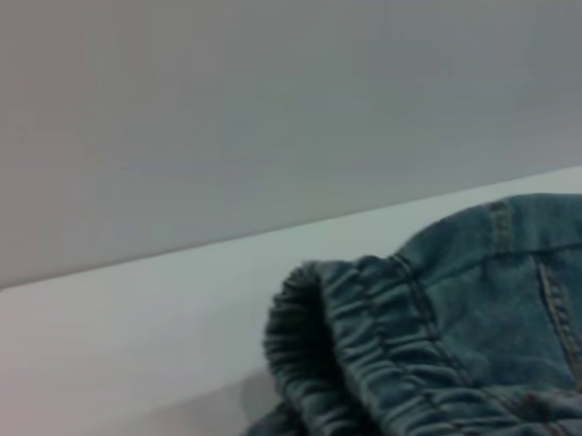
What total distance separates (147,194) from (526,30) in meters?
0.253

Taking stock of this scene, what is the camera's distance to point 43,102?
1.066 ft

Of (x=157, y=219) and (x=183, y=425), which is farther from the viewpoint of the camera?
(x=157, y=219)

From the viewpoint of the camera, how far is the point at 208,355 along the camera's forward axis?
31.4 cm

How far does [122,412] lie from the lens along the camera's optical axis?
28.5 centimetres

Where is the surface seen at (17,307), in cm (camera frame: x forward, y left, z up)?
(34.6, 13.5, -4.4)

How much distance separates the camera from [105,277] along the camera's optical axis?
14.28 inches

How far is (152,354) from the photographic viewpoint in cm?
31.3

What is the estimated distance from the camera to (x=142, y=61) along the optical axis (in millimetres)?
335

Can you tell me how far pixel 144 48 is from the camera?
0.331 m

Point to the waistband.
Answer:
[368,386]

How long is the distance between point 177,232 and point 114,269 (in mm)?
46

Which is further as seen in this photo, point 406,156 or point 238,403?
point 406,156

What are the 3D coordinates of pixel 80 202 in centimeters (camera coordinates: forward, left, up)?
(36.4, 11.0, 0.8)

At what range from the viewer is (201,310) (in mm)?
340

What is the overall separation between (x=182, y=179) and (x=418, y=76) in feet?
0.504

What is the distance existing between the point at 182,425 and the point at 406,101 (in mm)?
237
